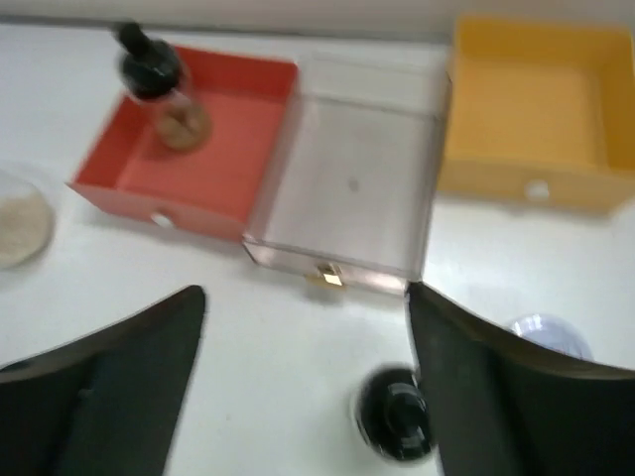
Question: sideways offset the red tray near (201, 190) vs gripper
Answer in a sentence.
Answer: For the fingers to line up with the red tray near (201, 190), the hand should shift 122 mm left.

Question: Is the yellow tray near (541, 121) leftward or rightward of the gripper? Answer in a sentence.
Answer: In this image, the yellow tray near (541, 121) sits on the gripper's right.

